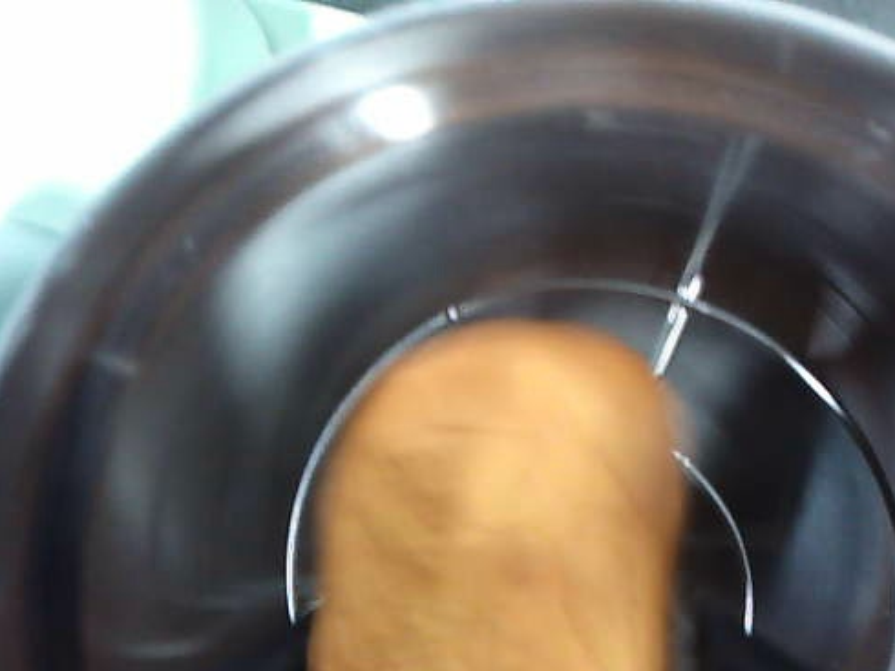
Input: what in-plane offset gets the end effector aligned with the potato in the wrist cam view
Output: left 0.003 meters; up 0.022 meters
